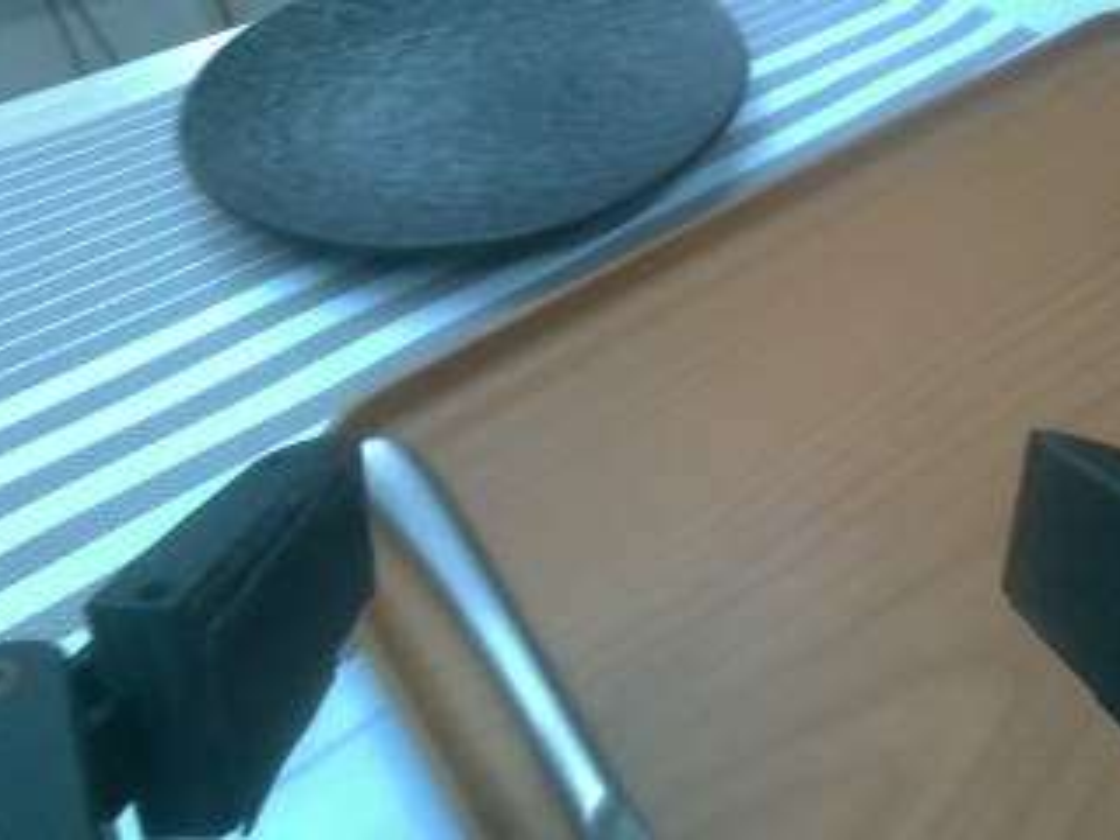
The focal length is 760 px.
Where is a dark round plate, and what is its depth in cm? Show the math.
Pixel: (404, 124)
Edge pixels: (183, 124), (726, 124)
Apparent span = 726 - 183 = 543 px
True span ≈ 19.2 cm
Distance from the camera = focal length × true span / apparent span = 760 × 19.2 / 543 = 26.9 cm
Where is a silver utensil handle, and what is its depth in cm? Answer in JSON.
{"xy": [414, 509], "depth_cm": 18.5}
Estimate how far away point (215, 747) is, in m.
0.06
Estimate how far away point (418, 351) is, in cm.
22.4
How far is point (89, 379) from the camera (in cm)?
22.3
